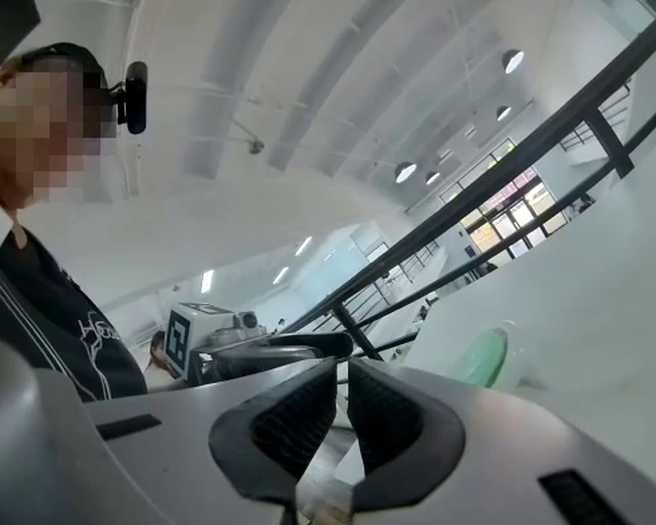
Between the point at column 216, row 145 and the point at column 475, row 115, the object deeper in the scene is the point at column 475, row 115.
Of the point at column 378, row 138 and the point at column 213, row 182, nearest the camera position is the point at column 213, row 182.
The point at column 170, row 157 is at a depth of 2.34 metres.
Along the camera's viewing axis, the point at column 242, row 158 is 3.38 metres out.
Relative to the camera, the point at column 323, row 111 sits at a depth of 3.44 metres.
